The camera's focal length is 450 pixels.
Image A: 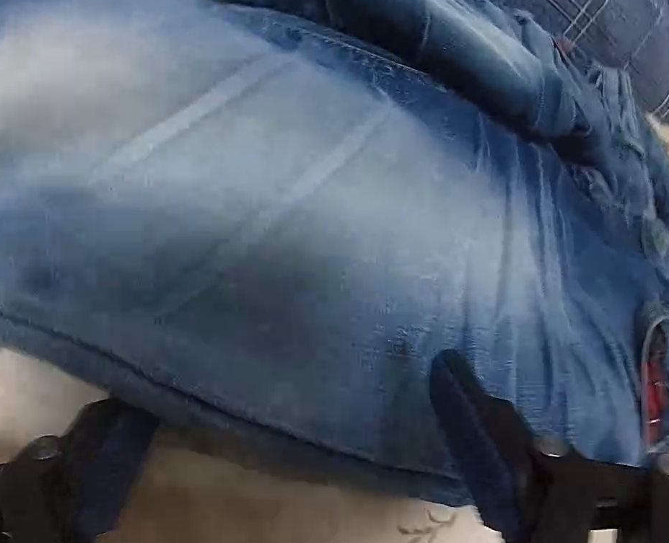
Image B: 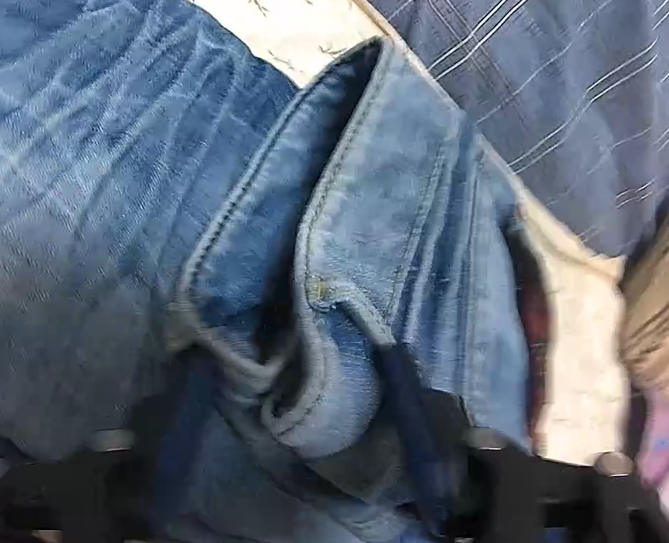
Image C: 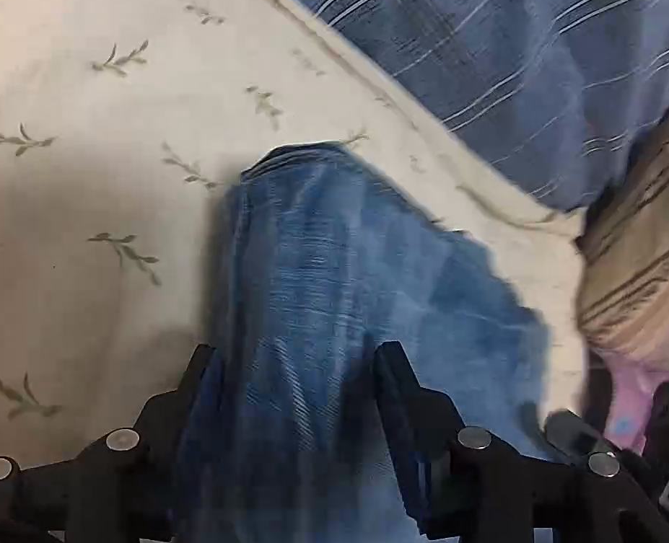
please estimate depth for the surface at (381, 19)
9.8 inches from the camera.

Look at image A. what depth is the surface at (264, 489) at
5.2 inches.

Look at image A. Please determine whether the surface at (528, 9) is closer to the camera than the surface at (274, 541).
Nope.

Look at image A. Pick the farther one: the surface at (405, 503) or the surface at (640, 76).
The surface at (640, 76) is further.

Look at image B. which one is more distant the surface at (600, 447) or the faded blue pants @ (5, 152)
The surface at (600, 447) is the more distant one.

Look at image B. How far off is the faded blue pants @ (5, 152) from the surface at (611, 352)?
approx 25.4 inches

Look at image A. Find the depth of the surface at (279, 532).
The surface at (279, 532) sits about 5.1 inches away.

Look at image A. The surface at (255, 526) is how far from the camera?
Close to 5.0 inches.

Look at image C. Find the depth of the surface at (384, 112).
Roughly 11.7 inches from the viewpoint.

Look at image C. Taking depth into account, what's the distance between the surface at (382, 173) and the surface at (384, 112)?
About 2.1 inches, straight-line.

